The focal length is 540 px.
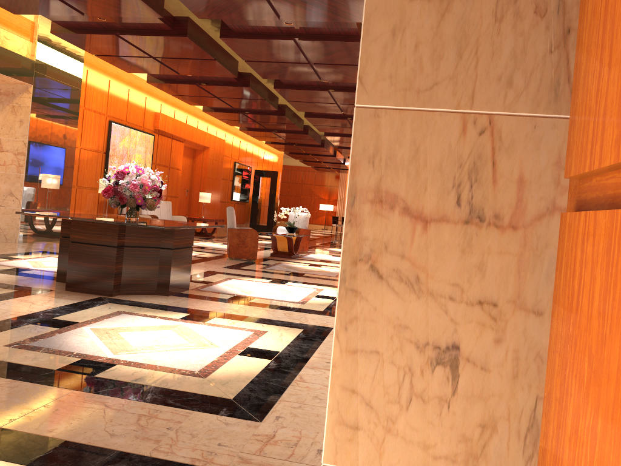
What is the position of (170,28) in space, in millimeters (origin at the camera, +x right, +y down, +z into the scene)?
(-1966, -2557, 7526)

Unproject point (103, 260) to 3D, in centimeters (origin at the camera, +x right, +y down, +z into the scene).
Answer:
(-203, 48, 528)

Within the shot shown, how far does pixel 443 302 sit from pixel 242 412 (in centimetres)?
204

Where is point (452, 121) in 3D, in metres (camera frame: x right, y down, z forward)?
(0.23, -0.14, 0.86)

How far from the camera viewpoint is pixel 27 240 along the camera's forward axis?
9.49 metres

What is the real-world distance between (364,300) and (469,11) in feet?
1.62

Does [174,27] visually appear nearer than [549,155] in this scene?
No

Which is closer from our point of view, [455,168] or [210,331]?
[455,168]

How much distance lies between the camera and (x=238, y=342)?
3.97 m

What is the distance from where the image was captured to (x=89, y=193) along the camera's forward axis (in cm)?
1124

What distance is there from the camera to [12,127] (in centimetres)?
934

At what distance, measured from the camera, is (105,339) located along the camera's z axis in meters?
3.72

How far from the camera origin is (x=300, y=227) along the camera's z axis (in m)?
13.0

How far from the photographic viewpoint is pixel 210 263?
898cm

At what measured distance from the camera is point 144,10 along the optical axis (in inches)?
260

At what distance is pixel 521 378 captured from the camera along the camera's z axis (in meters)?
0.83

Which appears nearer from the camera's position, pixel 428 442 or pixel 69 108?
pixel 428 442

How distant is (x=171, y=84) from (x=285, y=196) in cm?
2279

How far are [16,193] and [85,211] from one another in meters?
1.94

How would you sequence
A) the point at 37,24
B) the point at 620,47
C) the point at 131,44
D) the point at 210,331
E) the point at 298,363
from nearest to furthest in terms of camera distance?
the point at 620,47 → the point at 298,363 → the point at 210,331 → the point at 131,44 → the point at 37,24

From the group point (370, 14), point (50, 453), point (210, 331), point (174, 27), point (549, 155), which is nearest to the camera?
point (549, 155)

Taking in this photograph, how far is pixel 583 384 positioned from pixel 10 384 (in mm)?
2873

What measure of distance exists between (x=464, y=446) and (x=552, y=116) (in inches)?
21.0
